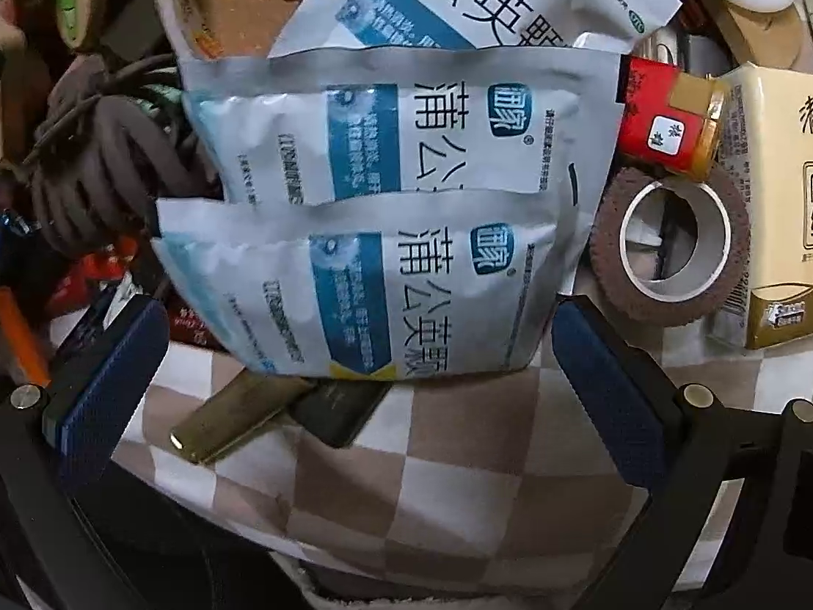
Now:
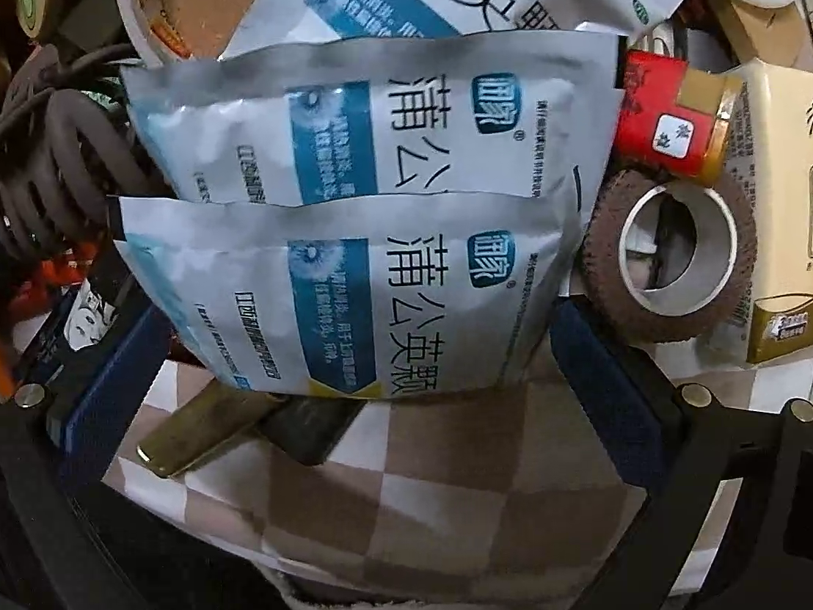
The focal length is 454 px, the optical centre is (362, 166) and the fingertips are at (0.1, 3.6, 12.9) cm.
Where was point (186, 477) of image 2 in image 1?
[216, 463]
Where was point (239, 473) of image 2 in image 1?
[267, 458]
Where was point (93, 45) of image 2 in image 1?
[135, 56]
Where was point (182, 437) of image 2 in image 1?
[211, 424]
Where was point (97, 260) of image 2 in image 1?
[137, 256]
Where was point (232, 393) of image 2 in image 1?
[261, 379]
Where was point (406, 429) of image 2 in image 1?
[426, 412]
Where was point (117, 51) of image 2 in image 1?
[159, 61]
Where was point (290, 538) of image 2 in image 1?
[314, 523]
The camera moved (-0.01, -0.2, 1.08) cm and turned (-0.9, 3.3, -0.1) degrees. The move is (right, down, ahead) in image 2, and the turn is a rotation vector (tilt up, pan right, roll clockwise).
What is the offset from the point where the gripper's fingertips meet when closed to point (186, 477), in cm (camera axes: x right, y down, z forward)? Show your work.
Match in image 1: (216, 463)
Lens distortion: too large to triangulate
Depth ≈ 13.0 cm
Right of the camera ≈ -6.6 cm
Down from the camera ≈ 11.6 cm
Offset = (right, down, depth) - fingertips = (-6.6, 11.6, 13.0) - (0.1, 3.6, 12.9) = (-6.7, 8.0, 0.1) cm
Between the fingers? no
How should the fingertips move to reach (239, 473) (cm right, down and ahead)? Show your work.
Match in image 1: (267, 458)
Lens distortion: too large to triangulate
Depth ≈ 12.4 cm
Right of the camera ≈ -4.2 cm
Down from the camera ≈ 10.4 cm
Offset = (right, down, depth) - fingertips = (-4.2, 10.4, 12.4) - (0.1, 3.6, 12.9) = (-4.3, 6.8, -0.5) cm
Between the fingers? no
